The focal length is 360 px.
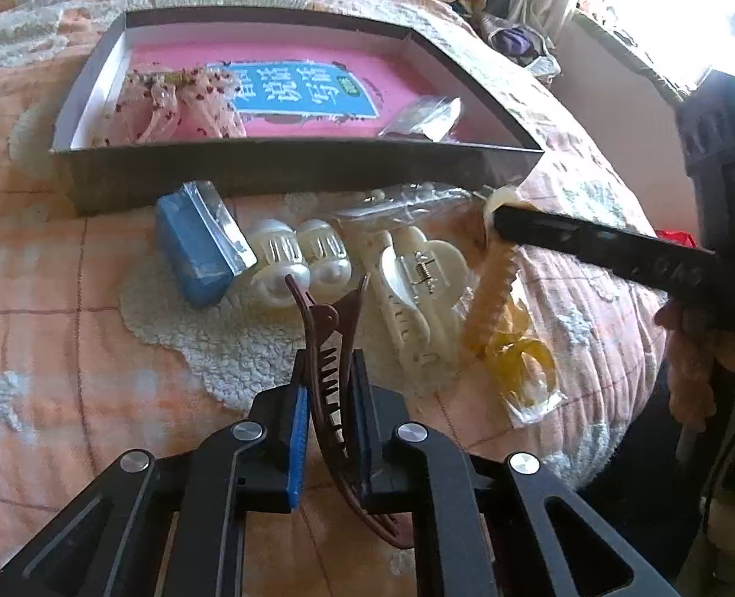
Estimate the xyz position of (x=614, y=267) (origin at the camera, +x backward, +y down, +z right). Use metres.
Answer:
(-0.115, -0.010, 0.095)

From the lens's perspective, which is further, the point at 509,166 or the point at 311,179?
the point at 509,166

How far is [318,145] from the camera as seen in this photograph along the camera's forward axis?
0.156 metres

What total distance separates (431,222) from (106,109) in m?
0.226

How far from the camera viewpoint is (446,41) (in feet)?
1.512

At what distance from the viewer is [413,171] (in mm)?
200

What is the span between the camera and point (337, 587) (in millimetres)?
113

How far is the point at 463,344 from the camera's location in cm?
16.5

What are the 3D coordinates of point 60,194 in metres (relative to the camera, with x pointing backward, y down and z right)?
(-0.132, -0.052, -0.157)

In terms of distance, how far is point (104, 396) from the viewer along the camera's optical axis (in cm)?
10.8

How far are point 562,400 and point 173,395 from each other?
8.08 inches

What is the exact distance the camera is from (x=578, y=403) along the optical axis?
19.6 centimetres

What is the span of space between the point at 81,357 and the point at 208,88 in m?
0.150

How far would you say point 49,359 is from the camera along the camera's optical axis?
0.102m

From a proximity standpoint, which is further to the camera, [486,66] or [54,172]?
[486,66]

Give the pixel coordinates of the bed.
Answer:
(3, 312)

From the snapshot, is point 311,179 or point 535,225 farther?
point 311,179

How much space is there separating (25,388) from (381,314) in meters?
0.162
